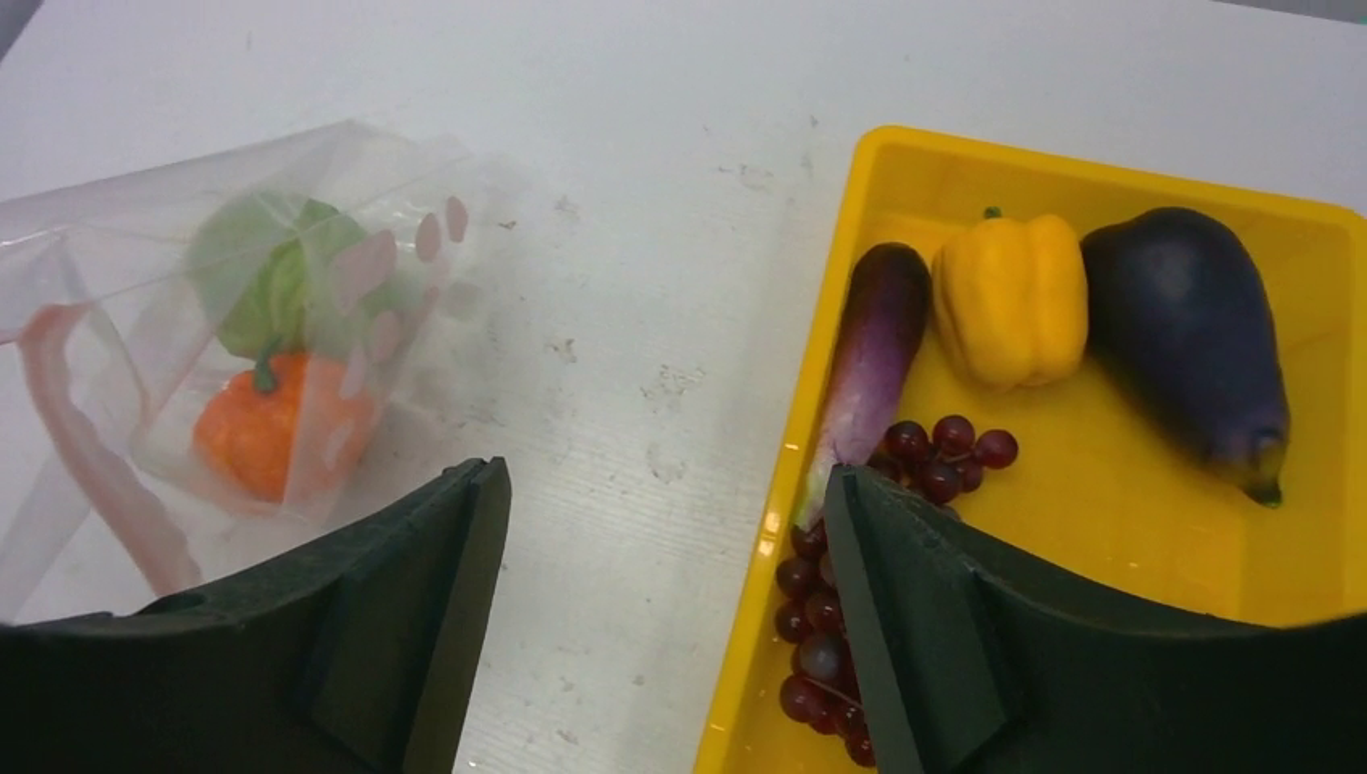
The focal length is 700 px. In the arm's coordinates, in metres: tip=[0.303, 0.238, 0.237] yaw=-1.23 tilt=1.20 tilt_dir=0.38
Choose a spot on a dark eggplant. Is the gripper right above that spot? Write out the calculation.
Dark eggplant: pixel (1179, 313)
Spot straight below the gripper: (719, 560)
Error right in the picture ≈ 0.218 m
Error up in the picture ≈ 0.102 m
Picture right, in the arm's axes = (cos(yaw), sin(yaw)) = (cos(-1.23), sin(-1.23)) = (0.334, -0.942)
Picture up, in the arm's axes = (-sin(yaw), cos(yaw)) = (0.942, 0.334)
Move = error right × picture right + error up × picture up = 0.218 × (0.334, -0.942) + 0.102 × (0.942, 0.334) = (0.169, -0.171) m
New position = tip + move = (0.303, 0.238) + (0.169, -0.171) = (0.472, 0.067) m
Distance to move = √(0.169² + (-0.171)²) = 0.240 m
Lined up (within 0.02 m)? 0.240 ≥ 0.02, so no
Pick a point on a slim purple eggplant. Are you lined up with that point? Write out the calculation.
Slim purple eggplant: pixel (885, 313)
Spot straight below the gripper: (719, 560)
Error right in the picture ≈ 0.089 m
Error up in the picture ≈ 0.115 m
Picture right, in the arm's axes = (cos(yaw), sin(yaw)) = (cos(-1.23), sin(-1.23)) = (0.334, -0.942)
Picture up, in the arm's axes = (-sin(yaw), cos(yaw)) = (0.942, 0.334)
Move = error right × picture right + error up × picture up = 0.089 × (0.334, -0.942) + 0.115 × (0.942, 0.334) = (0.138, -0.045) m
New position = tip + move = (0.303, 0.238) + (0.138, -0.045) = (0.441, 0.193) m
Distance to move = √(0.138² + (-0.045)²) = 0.145 m
Lined up (within 0.02 m)? 0.145 ≥ 0.02, so no
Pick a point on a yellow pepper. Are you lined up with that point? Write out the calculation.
Yellow pepper: pixel (1008, 281)
Spot straight below the gripper: (719, 560)
Error right in the picture ≈ 0.143 m
Error up in the picture ≈ 0.121 m
Picture right, in the arm's axes = (cos(yaw), sin(yaw)) = (cos(-1.23), sin(-1.23)) = (0.334, -0.942)
Picture up, in the arm's axes = (-sin(yaw), cos(yaw)) = (0.942, 0.334)
Move = error right × picture right + error up × picture up = 0.143 × (0.334, -0.942) + 0.121 × (0.942, 0.334) = (0.162, -0.094) m
New position = tip + move = (0.303, 0.238) + (0.162, -0.094) = (0.465, 0.144) m
Distance to move = √(0.162² + (-0.094)²) = 0.187 m
Lined up (within 0.02 m)? 0.187 ≥ 0.02, so no
